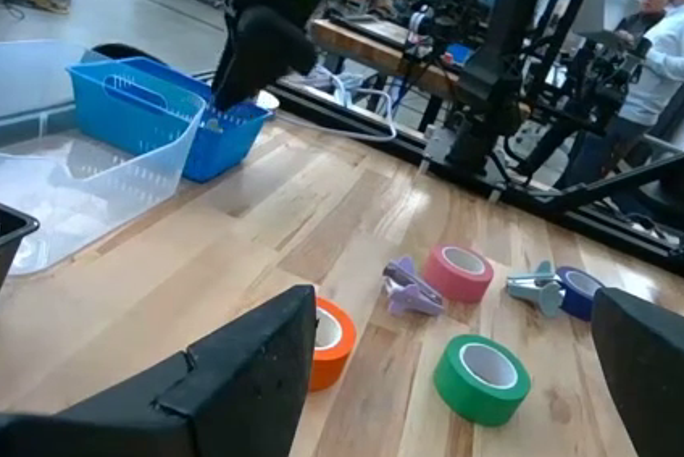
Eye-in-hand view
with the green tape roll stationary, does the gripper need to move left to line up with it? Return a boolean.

False

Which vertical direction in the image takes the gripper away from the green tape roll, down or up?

Up

